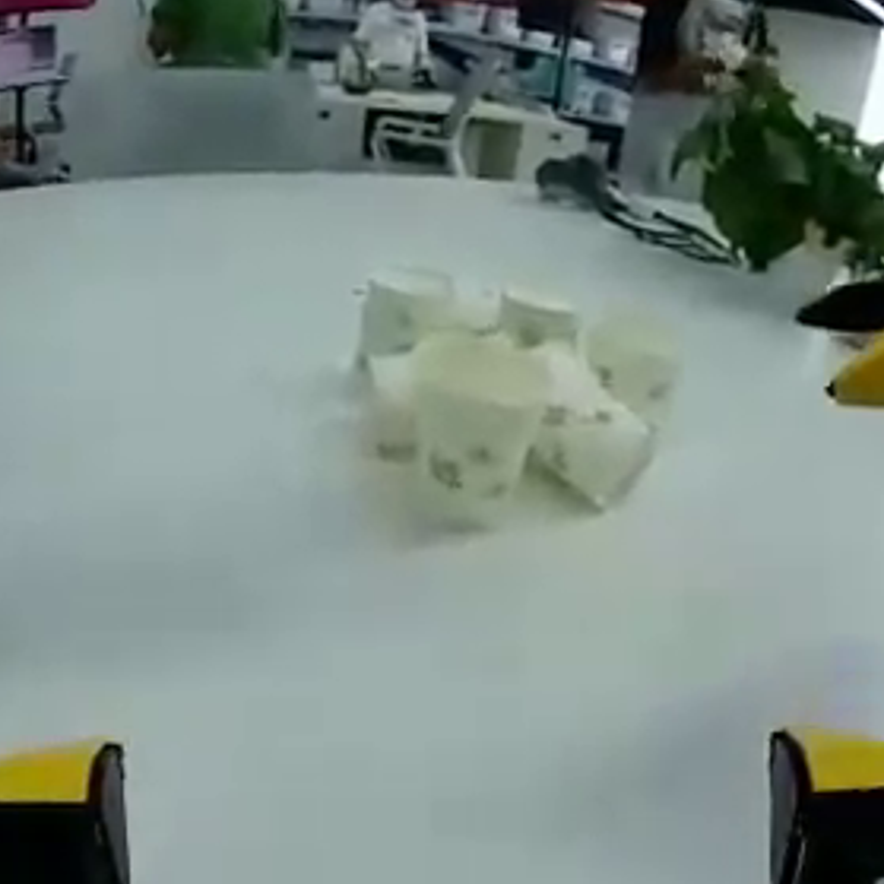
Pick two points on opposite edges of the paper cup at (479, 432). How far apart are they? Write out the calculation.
Actual span ~ 6.1 cm
Opposite edges: (416, 432), (533, 432)
Span in pixels = 533 - 416 = 117 px
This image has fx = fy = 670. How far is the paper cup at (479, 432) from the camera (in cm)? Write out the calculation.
Distance = focal length * actual span / span in pixels = 670 * 6.1 / 117 = 34.9 cm
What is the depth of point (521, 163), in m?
3.065
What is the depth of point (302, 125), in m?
1.086
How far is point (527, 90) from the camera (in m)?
4.004
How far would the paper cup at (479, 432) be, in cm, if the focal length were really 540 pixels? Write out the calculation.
Distance = focal length * actual span / span in pixels = 540 * 6.1 / 117 = 28.2 cm
